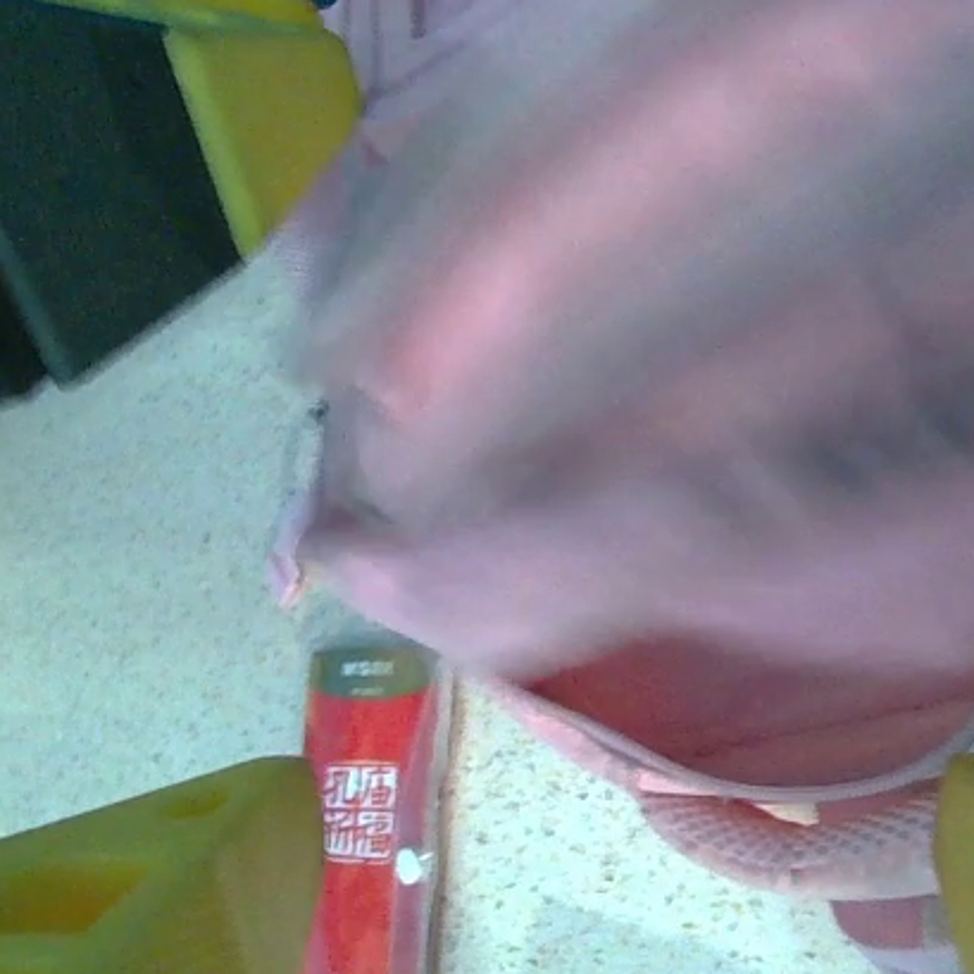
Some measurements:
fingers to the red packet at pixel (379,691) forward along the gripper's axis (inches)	8.5
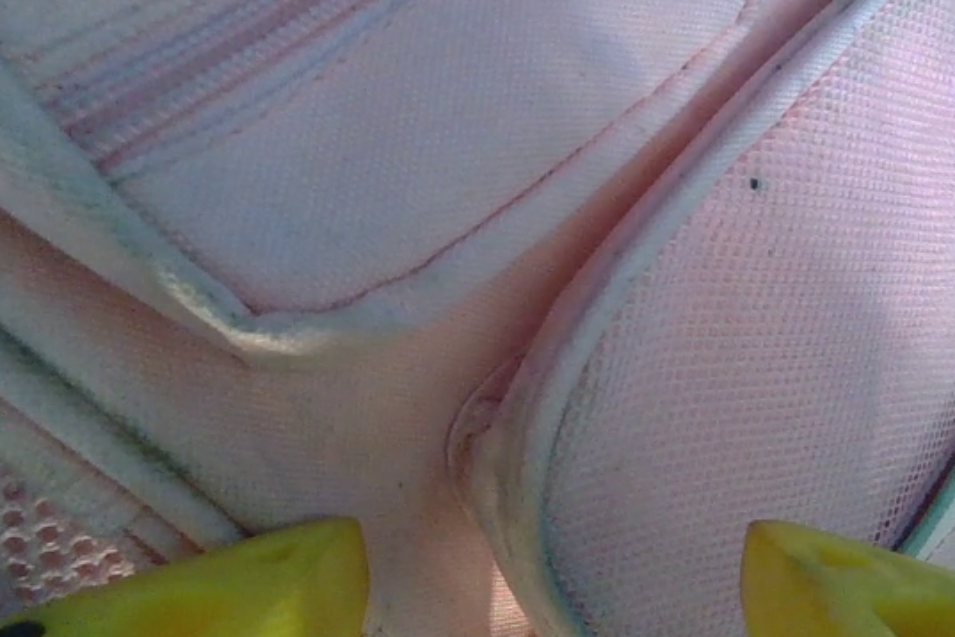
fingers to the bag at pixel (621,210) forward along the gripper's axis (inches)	1.7
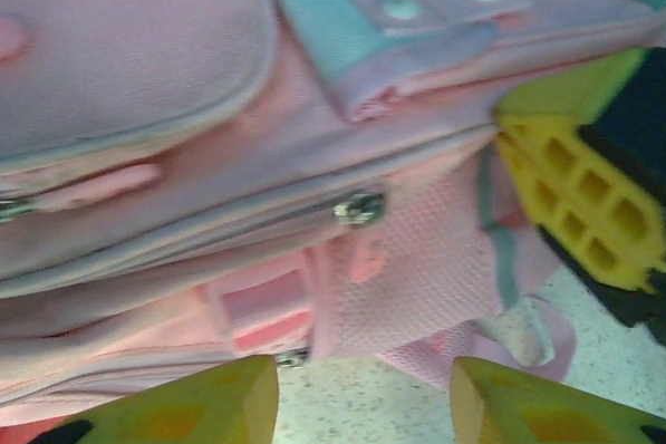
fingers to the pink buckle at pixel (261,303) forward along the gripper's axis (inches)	1.8
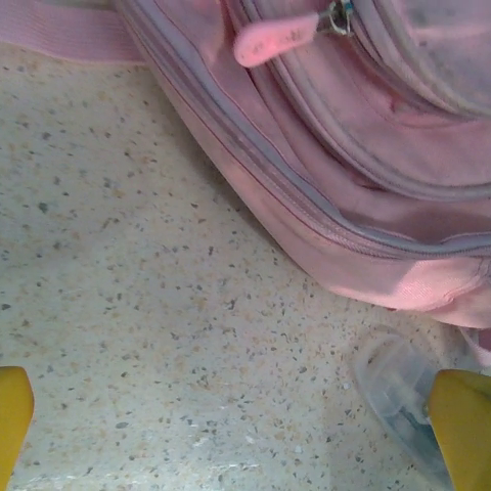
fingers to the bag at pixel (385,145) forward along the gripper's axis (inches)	3.4
